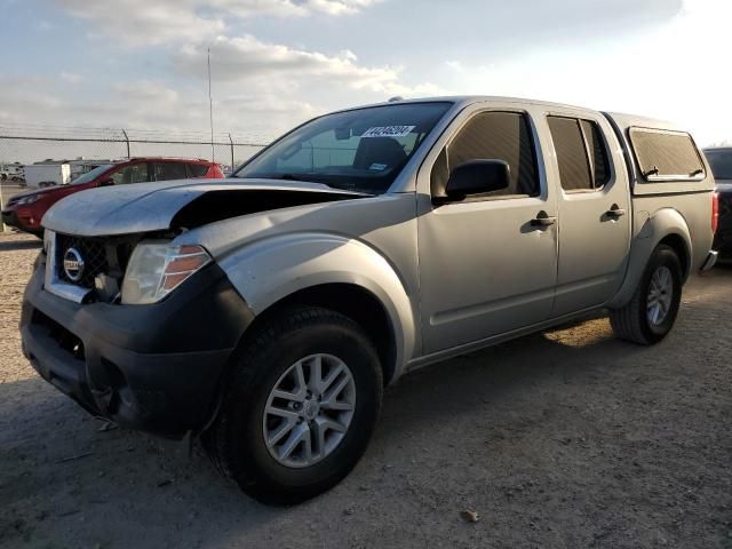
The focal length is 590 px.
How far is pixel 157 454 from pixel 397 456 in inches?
48.6

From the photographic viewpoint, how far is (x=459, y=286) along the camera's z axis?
10.3ft

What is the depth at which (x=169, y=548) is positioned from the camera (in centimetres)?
233

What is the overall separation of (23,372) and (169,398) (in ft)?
8.21

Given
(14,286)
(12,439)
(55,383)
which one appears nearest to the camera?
(55,383)

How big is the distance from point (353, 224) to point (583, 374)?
2404mm

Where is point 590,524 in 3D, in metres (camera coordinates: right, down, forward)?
(0.93, 1.04, 2.46)

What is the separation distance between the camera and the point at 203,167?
38.8ft

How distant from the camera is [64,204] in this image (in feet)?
9.46

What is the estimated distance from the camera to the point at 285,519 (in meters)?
2.52

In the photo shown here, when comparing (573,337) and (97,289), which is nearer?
(97,289)

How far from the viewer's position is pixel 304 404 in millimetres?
2543

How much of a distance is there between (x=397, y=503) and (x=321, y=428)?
0.47m

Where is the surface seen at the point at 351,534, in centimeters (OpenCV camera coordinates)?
(-6, 106, 241)

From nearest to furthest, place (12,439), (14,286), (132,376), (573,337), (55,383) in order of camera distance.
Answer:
(132,376) < (55,383) < (12,439) < (573,337) < (14,286)

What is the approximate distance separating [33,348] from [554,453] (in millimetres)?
2590

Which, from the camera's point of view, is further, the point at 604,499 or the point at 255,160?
the point at 255,160

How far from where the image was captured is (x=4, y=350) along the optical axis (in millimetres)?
4523

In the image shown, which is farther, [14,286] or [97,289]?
[14,286]

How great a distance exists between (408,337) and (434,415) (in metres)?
0.85

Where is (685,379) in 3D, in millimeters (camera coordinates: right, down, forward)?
(2228, 729, 4133)

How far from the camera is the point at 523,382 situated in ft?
13.4

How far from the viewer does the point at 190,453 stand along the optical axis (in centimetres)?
235
